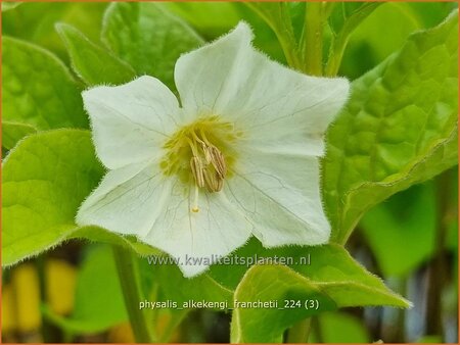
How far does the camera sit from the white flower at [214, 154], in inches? approx. 4.4 in
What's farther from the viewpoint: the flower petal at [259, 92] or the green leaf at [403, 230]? the green leaf
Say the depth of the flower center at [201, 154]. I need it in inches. approx. 4.4 in
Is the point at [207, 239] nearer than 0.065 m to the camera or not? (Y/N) N
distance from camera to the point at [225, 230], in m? approx. 0.108 m
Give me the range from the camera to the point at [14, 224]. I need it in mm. approx. 101 mm
